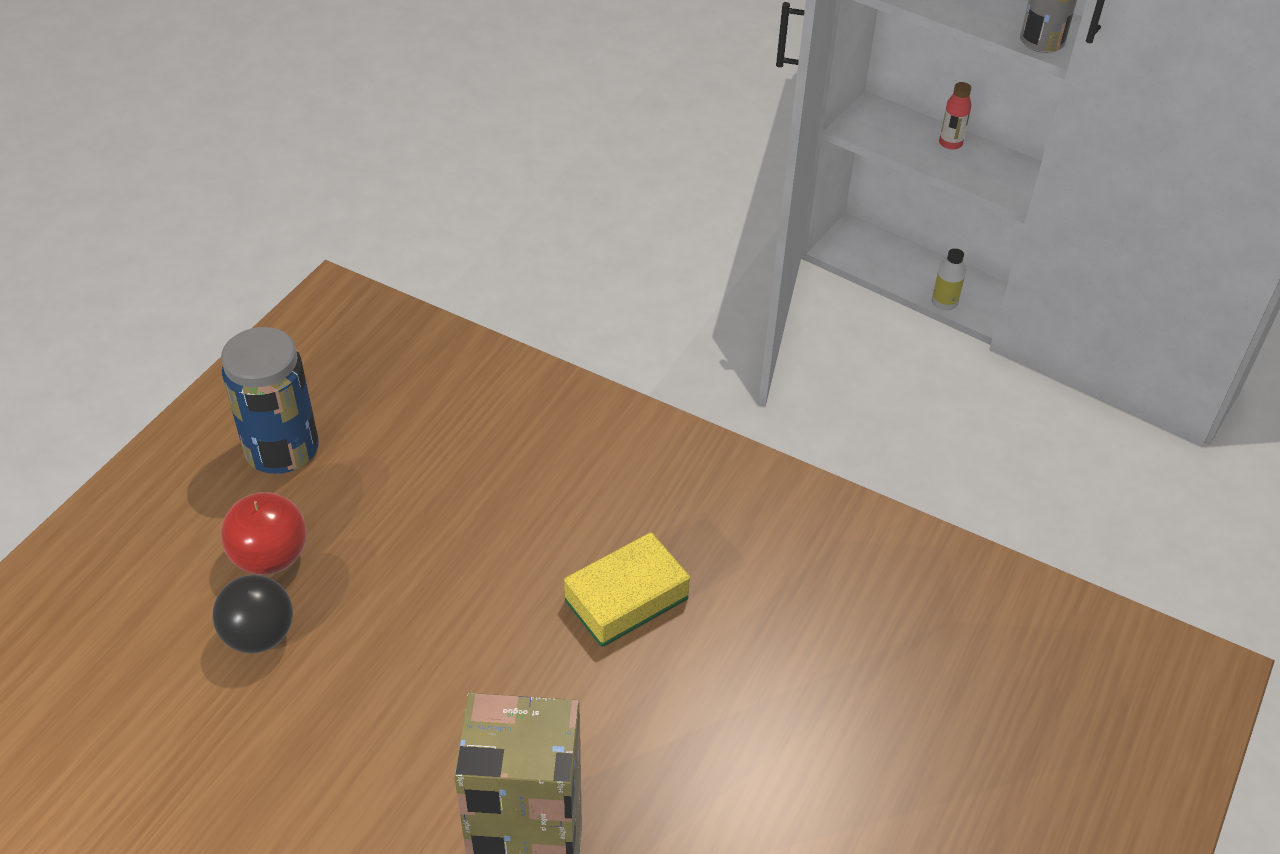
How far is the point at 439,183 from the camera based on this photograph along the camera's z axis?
10.143ft

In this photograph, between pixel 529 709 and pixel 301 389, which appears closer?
pixel 529 709

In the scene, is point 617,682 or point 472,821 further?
point 617,682

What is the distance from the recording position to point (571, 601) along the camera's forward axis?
1291 mm

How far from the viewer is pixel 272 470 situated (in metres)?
1.389

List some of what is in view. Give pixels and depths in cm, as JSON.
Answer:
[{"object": "sponge", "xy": [626, 589], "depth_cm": 127.6}, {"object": "box", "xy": [520, 775], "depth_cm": 97.7}]

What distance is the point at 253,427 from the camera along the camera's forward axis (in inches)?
52.99

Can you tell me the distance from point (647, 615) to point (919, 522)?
0.283 metres

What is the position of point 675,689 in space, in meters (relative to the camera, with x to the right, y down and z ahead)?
(0.030, 0.224, 1.249)

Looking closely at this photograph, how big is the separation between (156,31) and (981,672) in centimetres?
285.3

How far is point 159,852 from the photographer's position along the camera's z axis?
1.141m

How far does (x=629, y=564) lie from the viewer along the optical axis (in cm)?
129.4

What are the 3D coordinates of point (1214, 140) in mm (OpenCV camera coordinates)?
(884, -441, 2248)

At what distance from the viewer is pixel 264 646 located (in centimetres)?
123.6

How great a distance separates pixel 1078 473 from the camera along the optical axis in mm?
2586

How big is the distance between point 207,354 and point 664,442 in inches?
61.17

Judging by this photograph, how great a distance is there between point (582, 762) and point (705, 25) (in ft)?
8.635

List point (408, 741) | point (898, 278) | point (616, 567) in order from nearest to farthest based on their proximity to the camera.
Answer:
point (408, 741)
point (616, 567)
point (898, 278)
